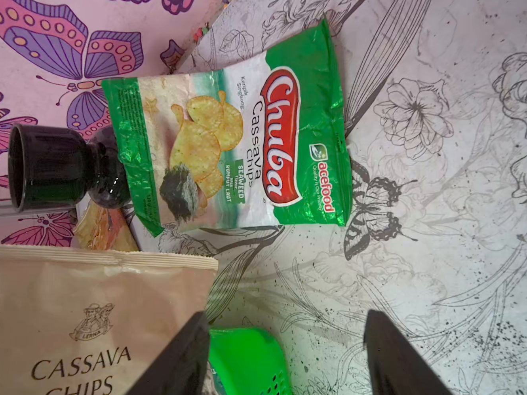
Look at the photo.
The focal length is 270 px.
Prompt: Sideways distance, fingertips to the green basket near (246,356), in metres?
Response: 0.041 metres left

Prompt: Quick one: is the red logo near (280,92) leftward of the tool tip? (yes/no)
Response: Yes

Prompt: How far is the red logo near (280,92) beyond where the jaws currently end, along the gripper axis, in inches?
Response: Approximately 9.1 inches

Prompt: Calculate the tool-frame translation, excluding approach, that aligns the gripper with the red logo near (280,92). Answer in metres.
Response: 0.011 metres left, 0.035 metres up

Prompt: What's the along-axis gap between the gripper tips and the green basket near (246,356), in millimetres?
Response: Approximately 91 millimetres

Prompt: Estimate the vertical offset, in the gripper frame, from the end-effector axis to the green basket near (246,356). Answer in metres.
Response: 0.166 metres down

